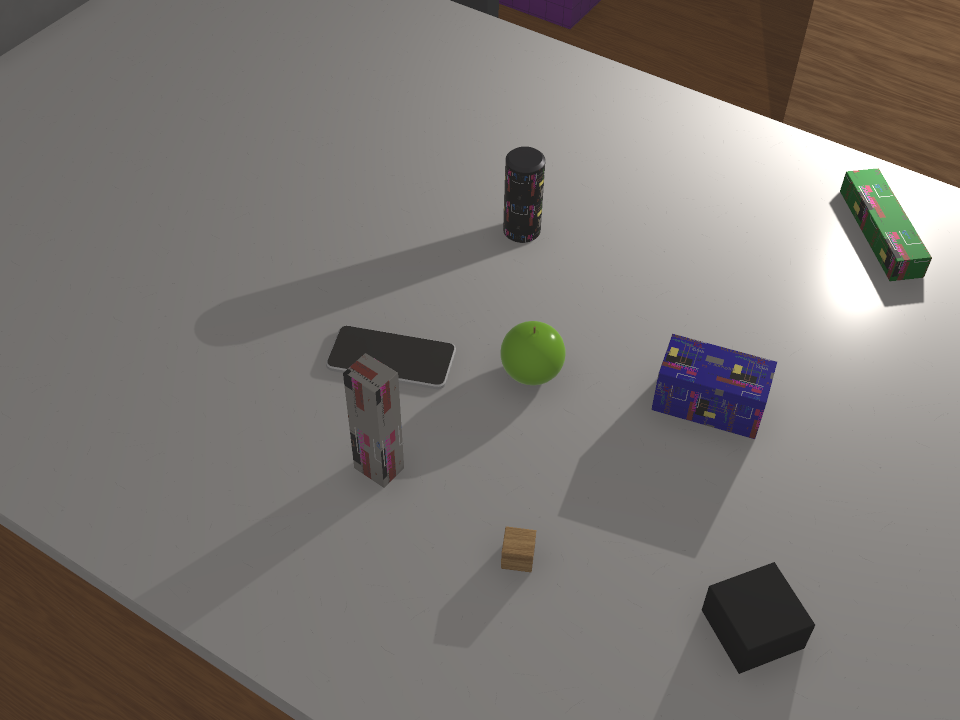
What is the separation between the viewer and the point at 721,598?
1.205 m

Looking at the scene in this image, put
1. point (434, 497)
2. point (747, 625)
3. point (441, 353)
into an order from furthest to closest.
1. point (441, 353)
2. point (434, 497)
3. point (747, 625)

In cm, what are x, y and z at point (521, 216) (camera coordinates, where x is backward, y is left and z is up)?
(-158.8, -5.7, 19.6)

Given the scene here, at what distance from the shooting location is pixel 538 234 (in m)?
1.630

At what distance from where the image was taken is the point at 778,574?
1.225 metres

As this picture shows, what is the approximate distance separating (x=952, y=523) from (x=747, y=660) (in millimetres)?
327

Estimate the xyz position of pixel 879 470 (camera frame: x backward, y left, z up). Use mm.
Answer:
(-1379, -473, -131)

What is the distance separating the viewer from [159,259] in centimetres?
160.0

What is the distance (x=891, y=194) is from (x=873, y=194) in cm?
2.6

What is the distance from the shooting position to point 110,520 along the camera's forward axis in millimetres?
1321

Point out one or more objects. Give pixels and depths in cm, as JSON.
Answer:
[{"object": "box", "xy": [757, 617], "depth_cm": 119.1}]

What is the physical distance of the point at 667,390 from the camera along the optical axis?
4.589 feet

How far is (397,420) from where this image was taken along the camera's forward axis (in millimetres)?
1297

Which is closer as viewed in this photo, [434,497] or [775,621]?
[775,621]

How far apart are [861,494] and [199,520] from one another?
76.4 centimetres

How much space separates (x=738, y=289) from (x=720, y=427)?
0.247 metres

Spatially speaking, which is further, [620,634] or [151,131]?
[151,131]

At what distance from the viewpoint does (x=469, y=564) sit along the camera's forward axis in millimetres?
1289
